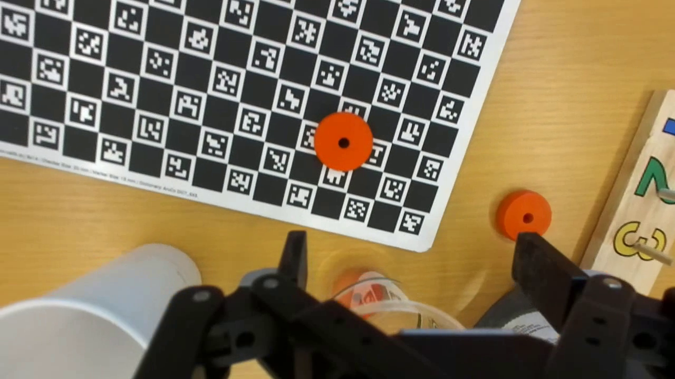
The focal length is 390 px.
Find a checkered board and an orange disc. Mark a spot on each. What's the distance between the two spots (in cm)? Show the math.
Checkered board: at (170, 95), depth: about 23.6 cm
Orange disc: at (343, 137), depth: about 24.2 cm
Offset across the image: about 10.9 cm
Depth offset = 24.2 - 23.6 = 0.6 cm
Total distance = sqrt(offset across the image^2 + depth offset^2) = sqrt(10.9^2 + 0.6^2) = 10.9 cm
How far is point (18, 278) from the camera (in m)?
0.266
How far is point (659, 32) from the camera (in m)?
0.260
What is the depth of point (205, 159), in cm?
24.9
